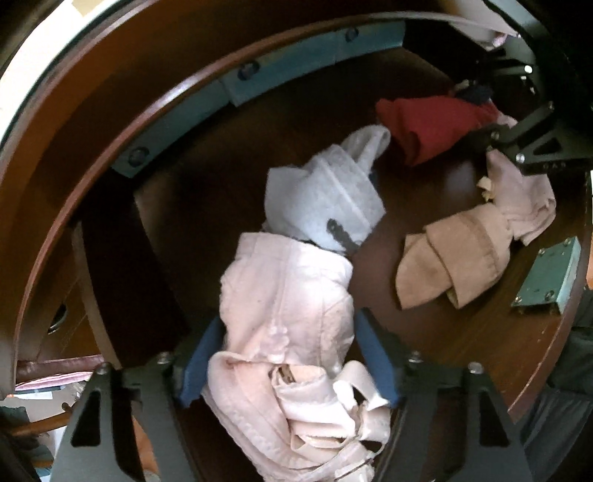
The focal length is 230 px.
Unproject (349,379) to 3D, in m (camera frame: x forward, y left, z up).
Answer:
(0.081, -0.025, -0.053)

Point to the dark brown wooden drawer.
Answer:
(481, 333)

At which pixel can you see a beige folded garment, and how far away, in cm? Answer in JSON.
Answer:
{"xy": [444, 259], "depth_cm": 11.0}

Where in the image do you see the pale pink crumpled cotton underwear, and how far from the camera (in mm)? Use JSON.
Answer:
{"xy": [289, 319], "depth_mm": 93}

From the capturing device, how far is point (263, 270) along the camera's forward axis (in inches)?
4.14

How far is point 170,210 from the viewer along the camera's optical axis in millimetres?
167

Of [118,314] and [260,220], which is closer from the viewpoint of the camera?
[118,314]

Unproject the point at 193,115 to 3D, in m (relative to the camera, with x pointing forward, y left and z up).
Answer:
(0.168, 0.089, 0.127)

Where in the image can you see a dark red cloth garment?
[430,126]

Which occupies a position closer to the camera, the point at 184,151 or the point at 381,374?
the point at 381,374

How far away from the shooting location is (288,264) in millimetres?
105

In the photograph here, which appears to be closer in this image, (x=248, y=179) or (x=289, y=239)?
(x=289, y=239)

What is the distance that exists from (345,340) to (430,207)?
0.377 ft

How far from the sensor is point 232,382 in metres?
0.080

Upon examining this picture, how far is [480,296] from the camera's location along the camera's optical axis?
4.73 inches

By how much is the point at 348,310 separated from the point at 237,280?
0.182ft

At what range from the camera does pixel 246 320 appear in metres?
0.096

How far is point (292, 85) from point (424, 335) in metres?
0.245

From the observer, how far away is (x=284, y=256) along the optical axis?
10.6 cm

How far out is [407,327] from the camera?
0.125 metres

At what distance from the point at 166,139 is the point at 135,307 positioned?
0.157 m
